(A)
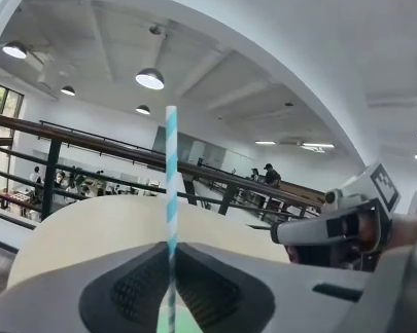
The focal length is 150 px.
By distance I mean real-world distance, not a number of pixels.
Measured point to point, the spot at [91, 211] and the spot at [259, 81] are 458 cm apart.
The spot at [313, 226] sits 13 cm from the camera.
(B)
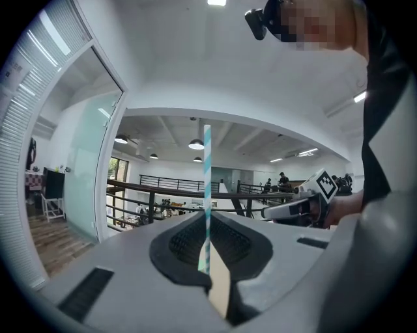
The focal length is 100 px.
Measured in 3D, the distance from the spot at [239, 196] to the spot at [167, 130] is 433 cm.
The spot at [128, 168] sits 499 cm from the camera.
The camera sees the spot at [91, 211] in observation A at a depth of 41 cm.
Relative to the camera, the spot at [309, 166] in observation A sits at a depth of 661 cm.
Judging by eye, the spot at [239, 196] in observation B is 126 cm from the camera.
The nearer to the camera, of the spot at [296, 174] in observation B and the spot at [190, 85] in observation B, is the spot at [190, 85] in observation B.
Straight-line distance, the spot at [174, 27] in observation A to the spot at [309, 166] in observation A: 710 cm.
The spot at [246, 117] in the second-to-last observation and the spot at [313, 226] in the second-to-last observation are 658 cm apart.
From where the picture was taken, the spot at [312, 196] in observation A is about 628 cm away.
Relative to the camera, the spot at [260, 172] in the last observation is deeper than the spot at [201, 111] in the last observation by 581 cm.
